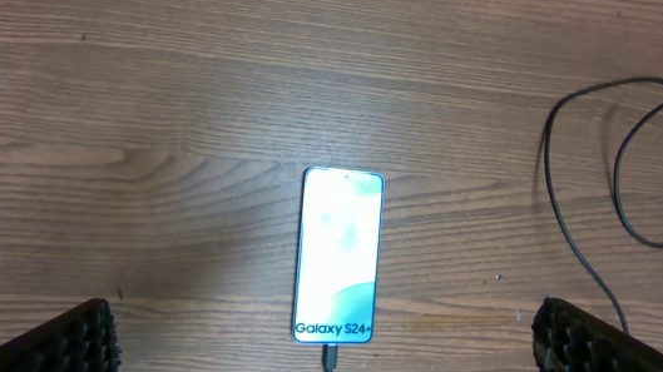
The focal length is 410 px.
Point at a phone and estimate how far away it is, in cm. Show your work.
Position in the image: (342, 192)
Edge pixels: (331, 342), (345, 170)
Apparent size = √((345 − 331)² + (342 − 170)²) = 173 px
True size ≈ 15.7 cm
Distance = focal length × true size ÷ apparent size = 410 × 15.7 ÷ 173 = 37.2 cm
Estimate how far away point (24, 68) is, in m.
0.33
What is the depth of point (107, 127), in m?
0.34
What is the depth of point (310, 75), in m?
0.38
